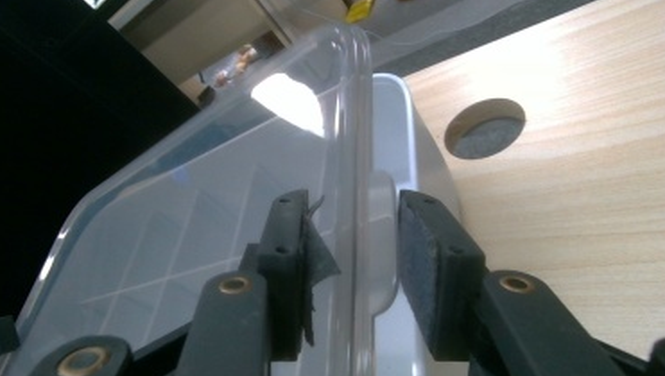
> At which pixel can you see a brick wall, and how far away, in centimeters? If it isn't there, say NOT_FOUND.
NOT_FOUND
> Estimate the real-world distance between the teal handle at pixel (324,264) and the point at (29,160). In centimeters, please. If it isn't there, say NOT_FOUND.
NOT_FOUND
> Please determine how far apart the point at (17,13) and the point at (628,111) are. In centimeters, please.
Roughly 156.2 cm in a straight line.
